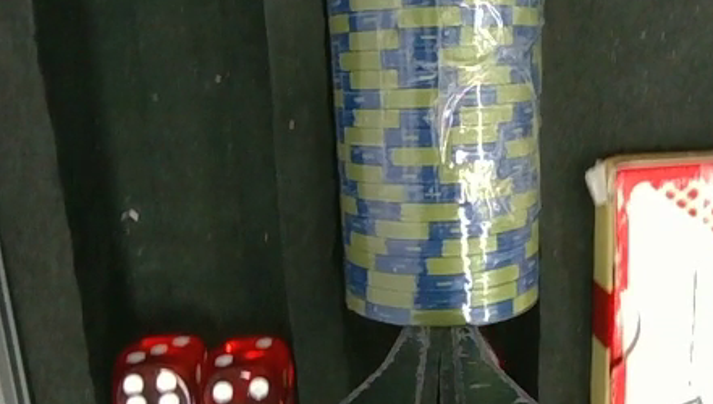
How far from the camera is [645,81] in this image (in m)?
0.13

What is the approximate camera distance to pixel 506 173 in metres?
0.12

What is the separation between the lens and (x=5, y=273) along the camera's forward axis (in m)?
0.14

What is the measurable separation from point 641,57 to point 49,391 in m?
0.14

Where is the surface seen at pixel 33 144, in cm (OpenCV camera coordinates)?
(-5.8, -1.0, 13.7)

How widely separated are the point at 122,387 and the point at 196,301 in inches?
0.96

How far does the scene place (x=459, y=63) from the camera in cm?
11.6

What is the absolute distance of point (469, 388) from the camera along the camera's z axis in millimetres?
94

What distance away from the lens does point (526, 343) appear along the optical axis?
148 millimetres

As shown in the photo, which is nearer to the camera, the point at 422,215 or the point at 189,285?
the point at 422,215

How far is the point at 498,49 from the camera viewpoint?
11.7 cm

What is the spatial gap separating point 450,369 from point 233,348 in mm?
70

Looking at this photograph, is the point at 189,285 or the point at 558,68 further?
the point at 189,285

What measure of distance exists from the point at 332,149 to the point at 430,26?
33 millimetres

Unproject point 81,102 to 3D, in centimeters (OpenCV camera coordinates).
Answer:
(-5.4, -2.0, 14.9)

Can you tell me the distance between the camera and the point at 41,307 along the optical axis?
143mm

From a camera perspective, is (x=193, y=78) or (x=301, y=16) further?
(x=193, y=78)

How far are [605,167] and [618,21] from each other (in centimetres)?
2.8

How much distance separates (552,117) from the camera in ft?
0.44

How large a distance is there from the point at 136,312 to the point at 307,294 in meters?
0.05

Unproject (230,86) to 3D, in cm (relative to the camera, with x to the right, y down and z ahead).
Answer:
(-2.6, -2.4, 15.5)
